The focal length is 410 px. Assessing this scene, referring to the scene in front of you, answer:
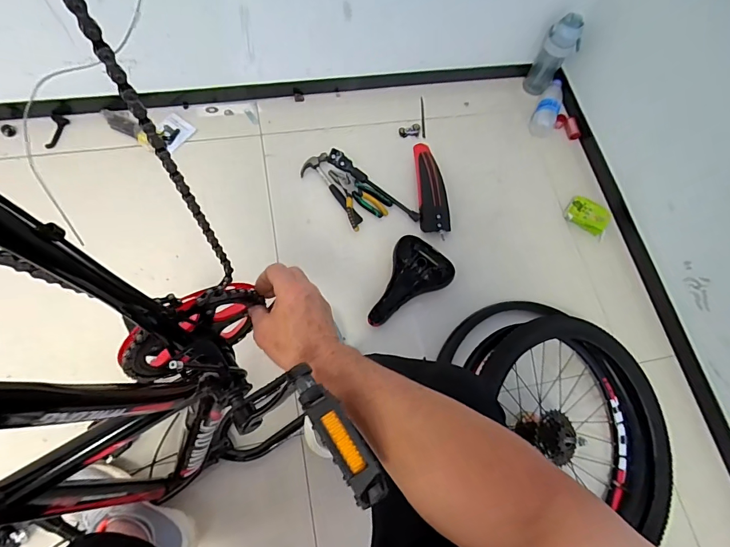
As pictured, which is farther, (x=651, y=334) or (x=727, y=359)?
(x=651, y=334)

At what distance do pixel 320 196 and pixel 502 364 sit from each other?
0.596 meters

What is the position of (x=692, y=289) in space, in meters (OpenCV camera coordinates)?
(0.760, 0.038, 0.944)

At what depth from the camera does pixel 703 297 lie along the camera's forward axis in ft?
2.983

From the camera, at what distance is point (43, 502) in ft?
1.466

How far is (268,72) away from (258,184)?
0.290 meters

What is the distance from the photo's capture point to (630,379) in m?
0.914

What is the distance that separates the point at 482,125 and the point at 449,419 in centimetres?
101.3

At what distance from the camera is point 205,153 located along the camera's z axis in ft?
3.560

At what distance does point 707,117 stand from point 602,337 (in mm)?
468

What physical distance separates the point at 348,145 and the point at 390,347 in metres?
0.554

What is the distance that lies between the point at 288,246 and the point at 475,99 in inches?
27.67

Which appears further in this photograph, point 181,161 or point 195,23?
point 181,161

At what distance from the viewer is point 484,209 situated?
3.612 ft

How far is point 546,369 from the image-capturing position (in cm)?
89.9

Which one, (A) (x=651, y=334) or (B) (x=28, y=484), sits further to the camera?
(A) (x=651, y=334)

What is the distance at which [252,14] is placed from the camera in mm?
931

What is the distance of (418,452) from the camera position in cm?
32.4

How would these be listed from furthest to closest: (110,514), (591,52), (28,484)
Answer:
(591,52) → (110,514) → (28,484)

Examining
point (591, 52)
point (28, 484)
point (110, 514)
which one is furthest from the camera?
point (591, 52)

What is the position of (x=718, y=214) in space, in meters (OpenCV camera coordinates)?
(0.642, -0.107, 0.740)

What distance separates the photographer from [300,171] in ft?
3.513

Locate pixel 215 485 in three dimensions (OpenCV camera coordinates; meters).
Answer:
(-0.320, 0.456, 0.875)
